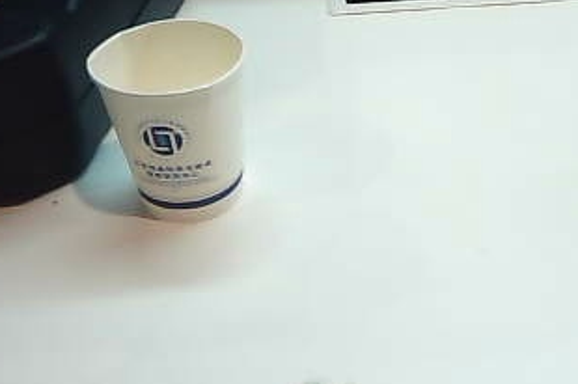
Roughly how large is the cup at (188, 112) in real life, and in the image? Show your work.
Physical size ≈ 10.1 cm
Endpoints: (150, 23), (227, 203)
Apparent size = sqrt((227 - 150)^2 + (203 - 23)^2) = 196 px
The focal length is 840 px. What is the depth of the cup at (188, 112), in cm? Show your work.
Depth = focal length * physical size / apparent size = 840 * 10.1 / 196 = 43.3 cm
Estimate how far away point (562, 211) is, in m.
0.440
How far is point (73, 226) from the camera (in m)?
0.435
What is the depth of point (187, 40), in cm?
43.8
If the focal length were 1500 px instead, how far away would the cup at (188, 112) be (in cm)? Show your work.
Depth = focal length * physical size / apparent size = 1500 * 10.1 / 196 = 77.3 cm
